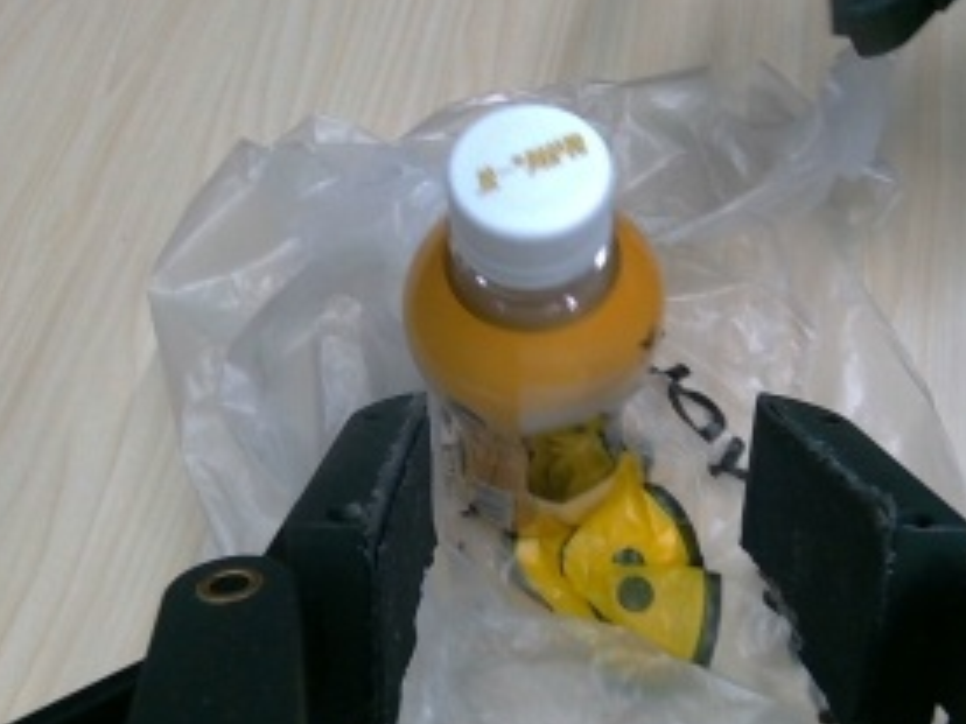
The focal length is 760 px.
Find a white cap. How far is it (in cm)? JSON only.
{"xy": [533, 162], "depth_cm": 13.3}
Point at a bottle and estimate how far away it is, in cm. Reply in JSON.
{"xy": [533, 309], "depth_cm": 14.7}
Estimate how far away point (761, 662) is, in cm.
25.6
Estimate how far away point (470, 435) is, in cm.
18.8
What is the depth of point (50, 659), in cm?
26.2
